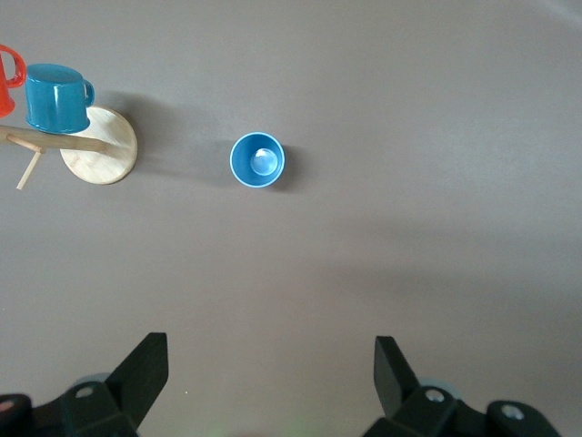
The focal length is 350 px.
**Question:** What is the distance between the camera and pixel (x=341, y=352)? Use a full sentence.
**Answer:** The estimated depth of pixel (x=341, y=352) from the camera is 65.9 cm.

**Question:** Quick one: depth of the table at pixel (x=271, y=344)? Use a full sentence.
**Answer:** The table at pixel (x=271, y=344) lies at roughly 65.8 cm from the camera.

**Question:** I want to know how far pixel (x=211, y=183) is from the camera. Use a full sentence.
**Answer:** From where the picture was taken, pixel (x=211, y=183) is about 61.6 cm away.

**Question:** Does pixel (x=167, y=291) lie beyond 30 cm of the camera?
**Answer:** yep

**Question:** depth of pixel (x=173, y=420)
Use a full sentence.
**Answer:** From the viewpoint of this photo, pixel (x=173, y=420) is 68.4 cm away.

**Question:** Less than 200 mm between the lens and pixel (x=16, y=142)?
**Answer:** nope

